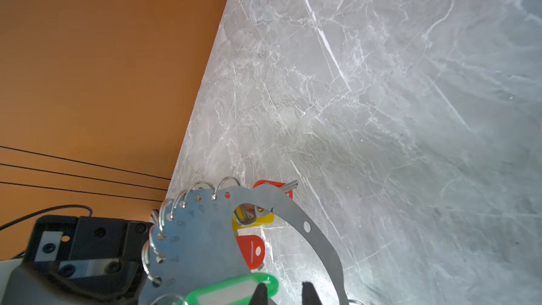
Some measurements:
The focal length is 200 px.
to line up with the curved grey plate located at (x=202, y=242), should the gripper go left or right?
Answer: left
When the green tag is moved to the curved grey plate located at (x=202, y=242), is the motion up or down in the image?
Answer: up
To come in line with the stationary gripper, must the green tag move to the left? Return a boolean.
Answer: false
